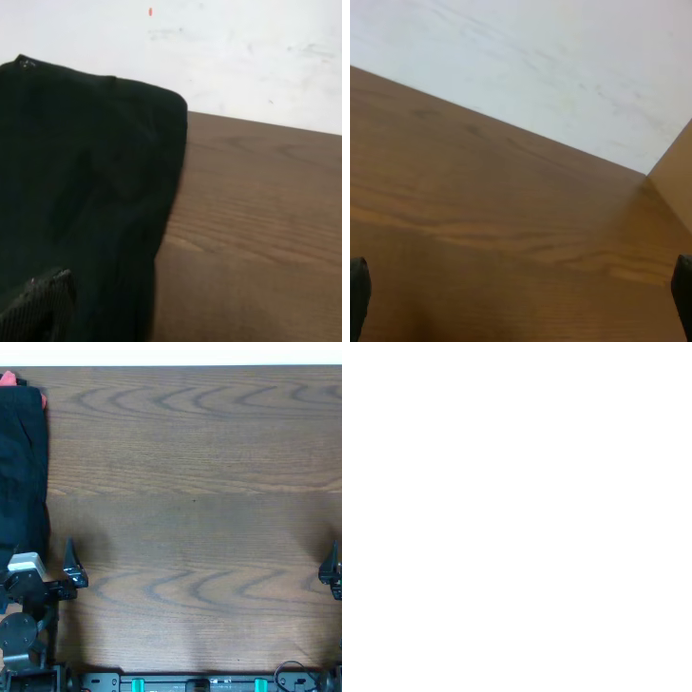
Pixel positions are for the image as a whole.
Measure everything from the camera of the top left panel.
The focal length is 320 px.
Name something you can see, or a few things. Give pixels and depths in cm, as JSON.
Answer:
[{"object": "dark shorts", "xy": [38, 181], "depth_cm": 29.5}]

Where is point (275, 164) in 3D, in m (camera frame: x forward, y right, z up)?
(0.468, 0.161, 0.010)

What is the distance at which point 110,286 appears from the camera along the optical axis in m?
0.228

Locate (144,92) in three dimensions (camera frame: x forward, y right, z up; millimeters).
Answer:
(457, -35, 110)

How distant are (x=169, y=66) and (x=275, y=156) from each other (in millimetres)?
256

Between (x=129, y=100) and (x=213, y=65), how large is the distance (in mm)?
206

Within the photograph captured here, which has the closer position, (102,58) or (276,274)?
(276,274)

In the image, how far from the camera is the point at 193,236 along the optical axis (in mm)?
339

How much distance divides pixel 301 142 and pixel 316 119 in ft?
0.230

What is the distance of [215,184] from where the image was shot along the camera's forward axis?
419mm

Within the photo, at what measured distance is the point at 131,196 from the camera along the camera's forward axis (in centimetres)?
30.9

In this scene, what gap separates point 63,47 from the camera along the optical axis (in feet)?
2.031

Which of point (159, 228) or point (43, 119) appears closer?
point (159, 228)

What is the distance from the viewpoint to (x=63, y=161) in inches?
12.31

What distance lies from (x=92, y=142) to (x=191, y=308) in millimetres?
189

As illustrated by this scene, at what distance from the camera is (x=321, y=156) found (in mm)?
495

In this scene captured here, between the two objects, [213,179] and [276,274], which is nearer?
[276,274]

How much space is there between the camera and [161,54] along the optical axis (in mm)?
577
